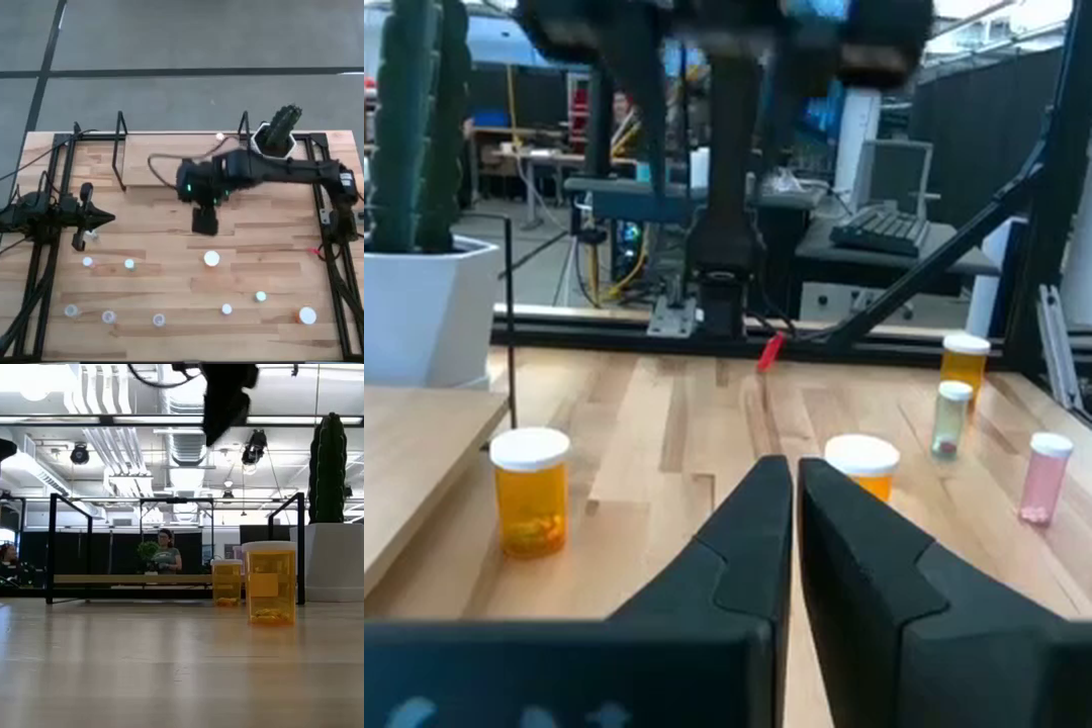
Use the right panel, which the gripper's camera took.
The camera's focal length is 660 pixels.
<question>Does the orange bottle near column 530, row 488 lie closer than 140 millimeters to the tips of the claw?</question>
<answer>No.</answer>
